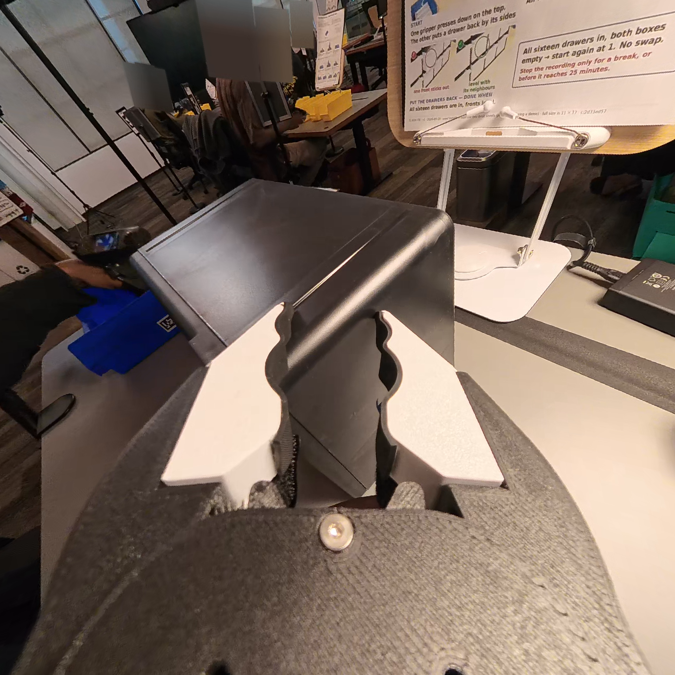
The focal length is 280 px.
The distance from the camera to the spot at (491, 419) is 78 millimetres.
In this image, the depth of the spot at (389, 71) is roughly 389 millimetres.
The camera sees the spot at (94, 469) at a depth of 406 millimetres.
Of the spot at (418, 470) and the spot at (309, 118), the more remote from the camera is the spot at (309, 118).
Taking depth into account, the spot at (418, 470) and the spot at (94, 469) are 524 millimetres apart.
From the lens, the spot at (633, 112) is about 242 millimetres away.
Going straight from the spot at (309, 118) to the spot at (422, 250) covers 2822 millimetres.
